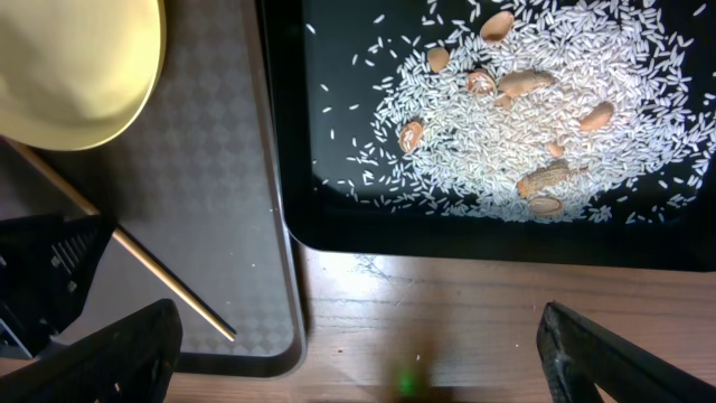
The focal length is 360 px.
Along the tool axis, the black tray at (337, 224) sits beyond the tool tip by 15 centimetres.
